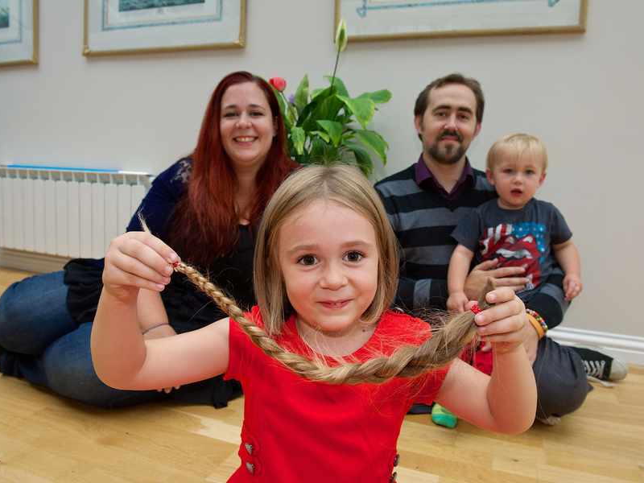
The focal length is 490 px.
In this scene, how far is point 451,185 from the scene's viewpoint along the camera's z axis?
169cm

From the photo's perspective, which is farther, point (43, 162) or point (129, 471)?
point (43, 162)

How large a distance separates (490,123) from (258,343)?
177cm

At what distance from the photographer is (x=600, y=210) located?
1.97 m

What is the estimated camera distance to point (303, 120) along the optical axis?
205 centimetres

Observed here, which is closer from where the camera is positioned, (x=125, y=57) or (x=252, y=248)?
(x=252, y=248)

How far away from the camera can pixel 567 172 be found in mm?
1988

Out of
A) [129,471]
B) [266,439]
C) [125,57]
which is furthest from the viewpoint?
[125,57]

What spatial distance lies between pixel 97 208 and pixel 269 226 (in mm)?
2316

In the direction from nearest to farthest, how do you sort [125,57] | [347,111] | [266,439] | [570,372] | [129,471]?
[266,439]
[129,471]
[570,372]
[347,111]
[125,57]

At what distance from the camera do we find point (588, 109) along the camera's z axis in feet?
6.36

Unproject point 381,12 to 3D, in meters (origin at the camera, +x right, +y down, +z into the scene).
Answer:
(0.26, -0.99, 2.14)

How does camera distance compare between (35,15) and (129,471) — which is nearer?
(129,471)

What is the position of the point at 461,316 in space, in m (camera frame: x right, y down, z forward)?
(0.17, 0.09, 0.61)

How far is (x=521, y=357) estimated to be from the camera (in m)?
0.62

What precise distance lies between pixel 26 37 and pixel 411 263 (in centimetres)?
281

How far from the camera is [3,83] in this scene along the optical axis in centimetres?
317

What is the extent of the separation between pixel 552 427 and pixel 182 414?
1.12m

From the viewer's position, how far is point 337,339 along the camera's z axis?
740mm

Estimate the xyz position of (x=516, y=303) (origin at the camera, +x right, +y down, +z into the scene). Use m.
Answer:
(0.23, 0.07, 0.58)

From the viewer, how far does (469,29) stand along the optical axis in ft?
6.65

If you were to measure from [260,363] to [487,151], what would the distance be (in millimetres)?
1689

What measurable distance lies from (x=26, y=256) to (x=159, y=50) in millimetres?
1620
